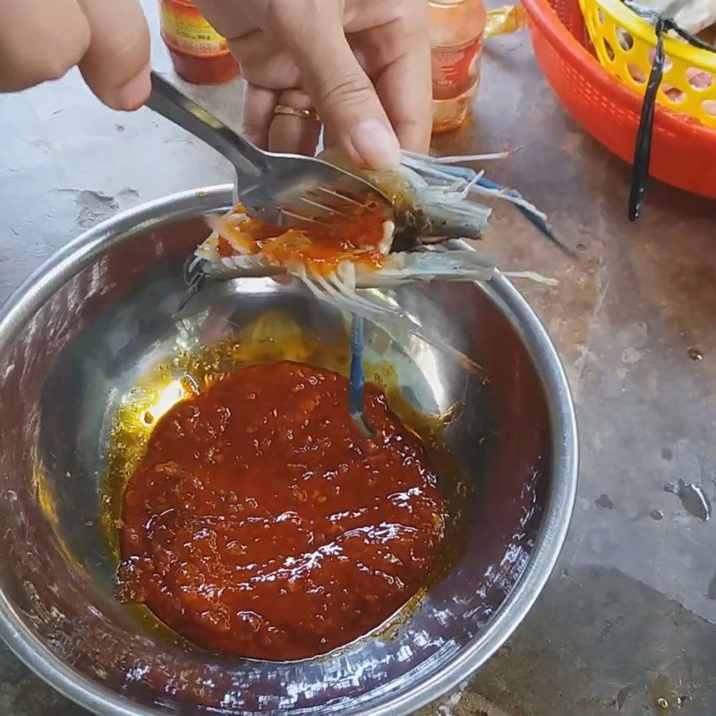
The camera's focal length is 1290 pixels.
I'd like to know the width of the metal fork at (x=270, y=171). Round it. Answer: Around 2 centimeters
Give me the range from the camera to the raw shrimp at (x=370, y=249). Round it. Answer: Around 45 centimeters
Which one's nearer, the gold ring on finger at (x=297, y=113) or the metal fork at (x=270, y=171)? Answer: The metal fork
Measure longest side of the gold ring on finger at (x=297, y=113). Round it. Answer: Around 2 centimeters
